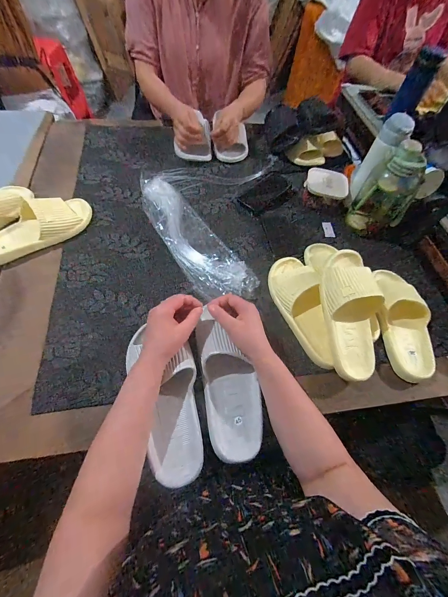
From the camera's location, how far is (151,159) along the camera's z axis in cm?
81.9

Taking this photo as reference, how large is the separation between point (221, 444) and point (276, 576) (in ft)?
0.630

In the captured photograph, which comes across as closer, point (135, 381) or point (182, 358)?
point (135, 381)

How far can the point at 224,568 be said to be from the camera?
0.236 m

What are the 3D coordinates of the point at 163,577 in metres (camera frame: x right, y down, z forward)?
(-0.053, 0.247, 0.237)

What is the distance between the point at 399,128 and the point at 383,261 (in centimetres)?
29.6

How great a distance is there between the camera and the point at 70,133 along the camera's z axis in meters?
0.827

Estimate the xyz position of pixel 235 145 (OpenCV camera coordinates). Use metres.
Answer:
(0.034, -0.467, 0.816)

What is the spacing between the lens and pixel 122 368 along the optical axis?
1.556 ft

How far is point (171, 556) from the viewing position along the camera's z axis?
25.3 cm

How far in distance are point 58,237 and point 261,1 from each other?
92.0 centimetres

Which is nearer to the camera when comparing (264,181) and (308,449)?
(308,449)

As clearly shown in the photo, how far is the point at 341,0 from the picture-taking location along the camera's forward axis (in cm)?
169.6

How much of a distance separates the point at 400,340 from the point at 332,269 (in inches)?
7.72

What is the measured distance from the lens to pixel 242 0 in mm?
796

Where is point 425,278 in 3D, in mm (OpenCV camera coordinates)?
(495, -49, 657)

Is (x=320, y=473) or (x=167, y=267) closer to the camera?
(x=320, y=473)

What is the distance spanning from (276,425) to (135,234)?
20.19 inches

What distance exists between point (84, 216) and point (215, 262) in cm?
33.5

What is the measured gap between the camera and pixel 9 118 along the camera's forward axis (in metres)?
1.132

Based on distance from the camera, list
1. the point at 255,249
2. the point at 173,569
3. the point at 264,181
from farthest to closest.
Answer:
the point at 264,181 → the point at 255,249 → the point at 173,569

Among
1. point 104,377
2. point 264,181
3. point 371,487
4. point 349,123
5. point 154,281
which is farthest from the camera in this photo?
point 349,123

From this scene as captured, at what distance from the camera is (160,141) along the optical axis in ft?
2.837
